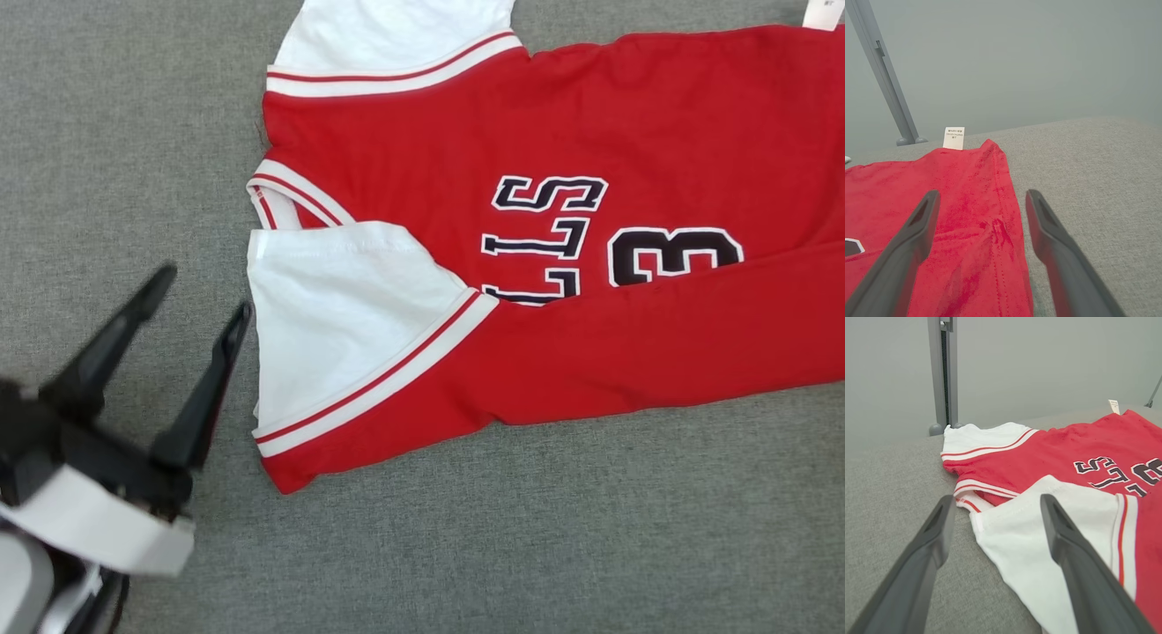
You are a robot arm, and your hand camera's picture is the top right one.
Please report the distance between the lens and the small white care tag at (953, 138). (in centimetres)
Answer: I'd say 27.8 centimetres.
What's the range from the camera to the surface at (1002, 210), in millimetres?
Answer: About 190 millimetres from the camera.
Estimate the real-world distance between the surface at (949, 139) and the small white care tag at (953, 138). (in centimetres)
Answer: Just about 0.5 centimetres.
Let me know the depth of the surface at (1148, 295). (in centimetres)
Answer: The depth is 13.6 centimetres.
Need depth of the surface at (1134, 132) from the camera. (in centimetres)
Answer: Estimated at 31.8 centimetres.
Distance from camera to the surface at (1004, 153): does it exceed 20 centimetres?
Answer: yes
